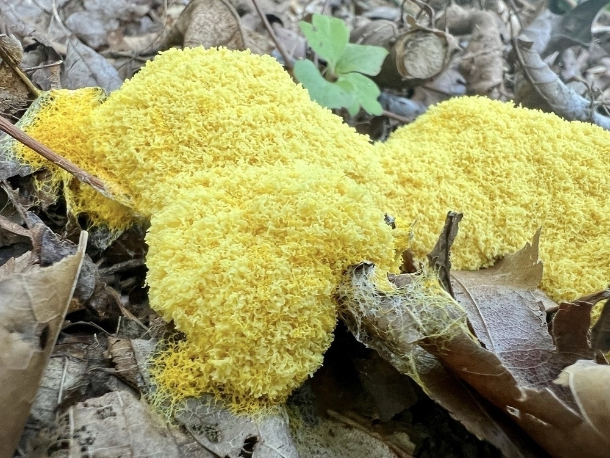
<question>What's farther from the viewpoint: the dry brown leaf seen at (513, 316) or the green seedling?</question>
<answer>The green seedling.</answer>
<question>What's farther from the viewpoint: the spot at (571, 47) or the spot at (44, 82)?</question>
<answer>The spot at (571, 47).</answer>
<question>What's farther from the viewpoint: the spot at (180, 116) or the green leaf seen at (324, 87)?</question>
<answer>The green leaf seen at (324, 87).</answer>
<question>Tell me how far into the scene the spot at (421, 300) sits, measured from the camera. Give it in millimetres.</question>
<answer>146 mm.</answer>
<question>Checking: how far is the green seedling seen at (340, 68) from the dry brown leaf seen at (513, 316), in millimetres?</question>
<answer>108 mm.</answer>
